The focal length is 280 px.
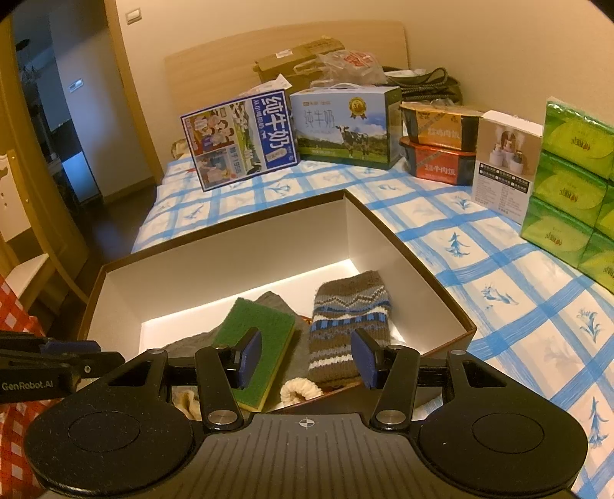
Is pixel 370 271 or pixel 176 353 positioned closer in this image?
pixel 176 353

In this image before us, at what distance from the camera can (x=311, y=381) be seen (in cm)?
26.4

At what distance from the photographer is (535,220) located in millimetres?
377

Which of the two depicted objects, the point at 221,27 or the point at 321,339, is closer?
the point at 321,339

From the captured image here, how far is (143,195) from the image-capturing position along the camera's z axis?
7.740ft

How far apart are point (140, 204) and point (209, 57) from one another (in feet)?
5.100

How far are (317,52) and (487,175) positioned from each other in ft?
3.456

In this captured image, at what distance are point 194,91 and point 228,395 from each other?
157.1cm

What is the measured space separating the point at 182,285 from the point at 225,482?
1.220ft

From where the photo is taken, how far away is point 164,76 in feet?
3.734

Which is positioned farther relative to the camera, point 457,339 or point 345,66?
point 345,66

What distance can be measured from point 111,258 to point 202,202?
1.391m

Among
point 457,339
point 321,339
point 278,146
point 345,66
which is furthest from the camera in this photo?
point 345,66

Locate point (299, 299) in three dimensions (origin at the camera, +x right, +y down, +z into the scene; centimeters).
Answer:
(-1.0, 4.8, 38.9)

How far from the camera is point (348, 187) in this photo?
62.7cm

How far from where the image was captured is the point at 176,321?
0.387 m

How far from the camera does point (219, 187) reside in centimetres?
75.4

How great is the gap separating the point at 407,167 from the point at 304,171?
0.276m

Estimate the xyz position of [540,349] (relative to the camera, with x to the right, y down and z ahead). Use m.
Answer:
(0.289, 0.105, 0.255)

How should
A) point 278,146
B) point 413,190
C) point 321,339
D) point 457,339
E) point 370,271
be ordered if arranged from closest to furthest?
point 457,339 → point 321,339 → point 370,271 → point 413,190 → point 278,146

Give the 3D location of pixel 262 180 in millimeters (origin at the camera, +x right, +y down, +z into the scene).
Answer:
(-118, -226, 739)

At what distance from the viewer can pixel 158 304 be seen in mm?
380

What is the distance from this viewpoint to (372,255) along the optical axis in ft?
1.135
